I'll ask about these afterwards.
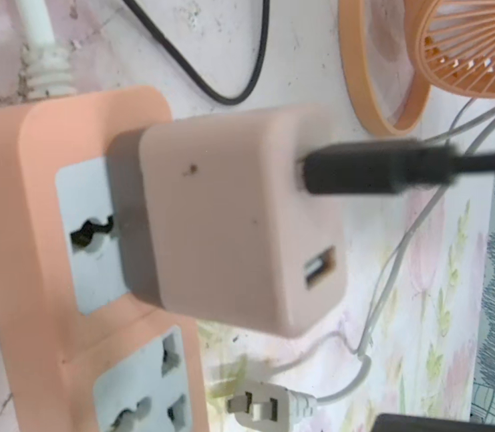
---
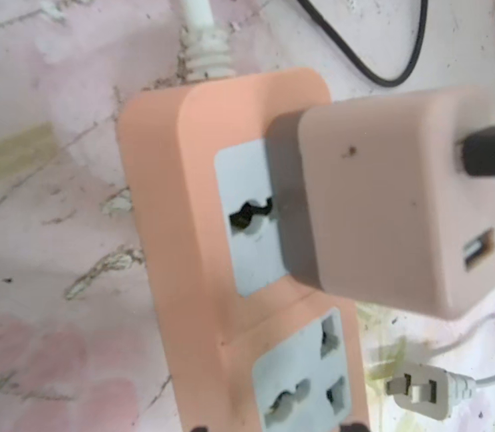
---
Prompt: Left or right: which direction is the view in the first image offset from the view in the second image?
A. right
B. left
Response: A

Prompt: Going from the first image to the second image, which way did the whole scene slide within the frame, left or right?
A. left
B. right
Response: B

